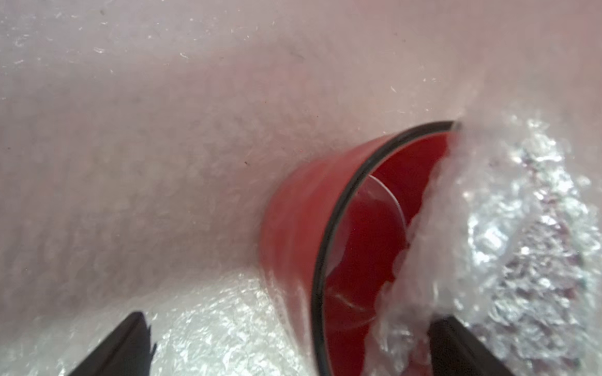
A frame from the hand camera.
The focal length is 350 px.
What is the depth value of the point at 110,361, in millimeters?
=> 79 millimetres.
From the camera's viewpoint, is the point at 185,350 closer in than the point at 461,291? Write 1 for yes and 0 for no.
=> 0
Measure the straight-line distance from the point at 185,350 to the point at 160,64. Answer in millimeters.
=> 117 millimetres.
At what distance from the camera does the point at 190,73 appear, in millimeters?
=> 152 millimetres.
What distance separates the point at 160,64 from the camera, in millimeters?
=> 147 millimetres.
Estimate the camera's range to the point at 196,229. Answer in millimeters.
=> 155 millimetres.
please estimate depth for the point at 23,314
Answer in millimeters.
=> 135 millimetres.
